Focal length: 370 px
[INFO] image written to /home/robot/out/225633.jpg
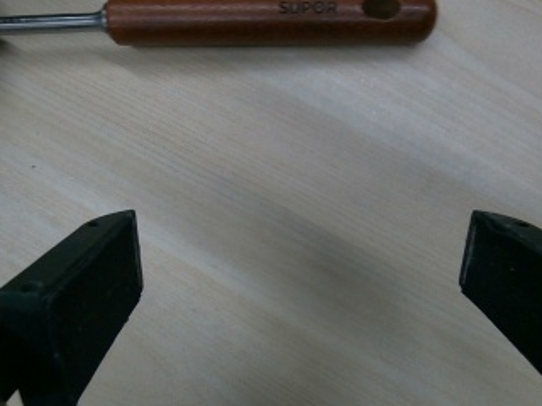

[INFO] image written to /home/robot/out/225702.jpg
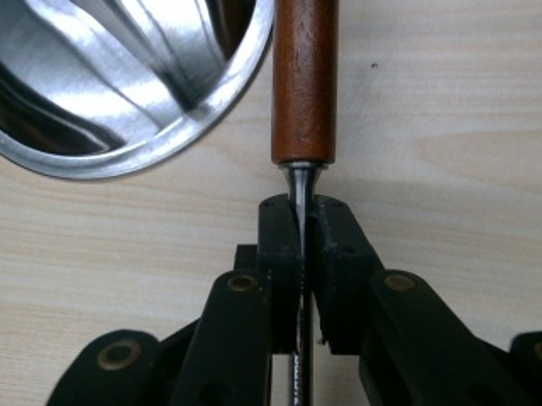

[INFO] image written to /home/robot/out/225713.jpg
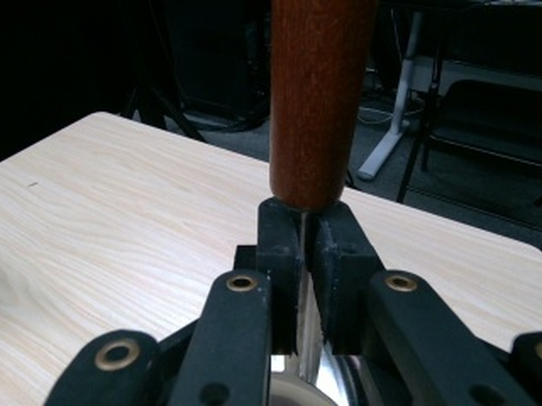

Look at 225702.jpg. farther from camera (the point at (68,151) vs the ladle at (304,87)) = the point at (68,151)
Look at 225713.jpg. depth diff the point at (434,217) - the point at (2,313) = 3.2 inches
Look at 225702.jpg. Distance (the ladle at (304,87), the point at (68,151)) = 4.3 inches
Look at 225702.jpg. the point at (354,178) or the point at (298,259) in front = the point at (298,259)
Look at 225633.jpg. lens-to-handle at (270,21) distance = 5.6 inches
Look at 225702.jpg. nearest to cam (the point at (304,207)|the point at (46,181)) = the point at (304,207)
